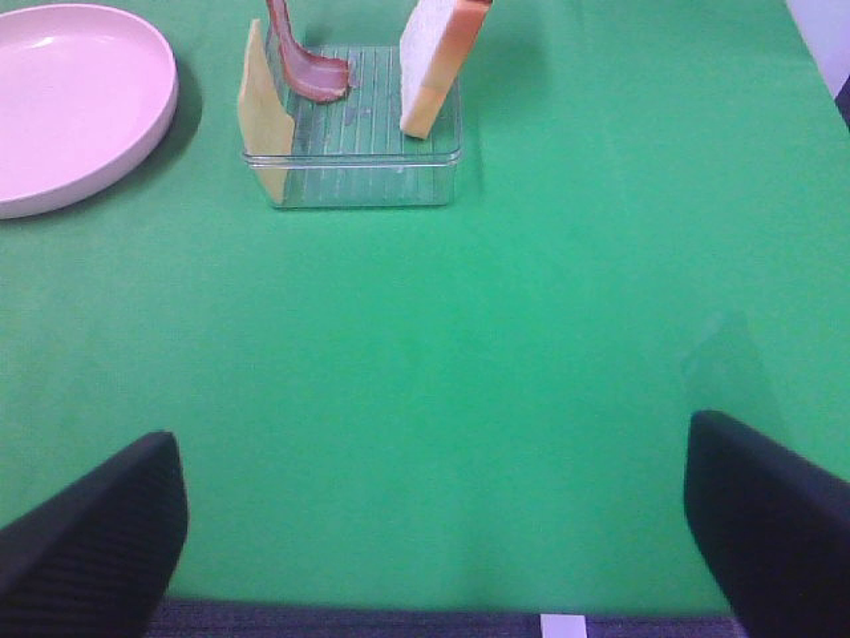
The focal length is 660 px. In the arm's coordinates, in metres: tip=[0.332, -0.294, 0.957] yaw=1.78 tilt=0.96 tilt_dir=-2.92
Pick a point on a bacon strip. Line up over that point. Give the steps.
Bacon strip: at (316, 79)
Going straight down, the gripper lands at: (421, 635)
Error right in the image ≈ -0.077 m
Error up in the image ≈ 0.374 m
Image right, in the arm's axes = (cos(yaw), sin(yaw)) = (cos(1.78), sin(1.78)) = (-0.208, 0.978)
Image up, in the arm's axes = (-sin(yaw), cos(yaw)) = (-0.978, -0.208)
Move = error right * image right + error up * image up = -0.077 * (-0.208, 0.978) + 0.374 * (-0.978, -0.208) = (-0.350, -0.153) m
Goal = tip + move = (0.332, -0.294) + (-0.350, -0.153) = (-0.018, -0.447) m
Length of the move = sqrt((-0.350)^2 + (-0.153)^2) = 0.382 m
Lined up before the move (within 0.02 m)? 0.382 >= 0.02, so no
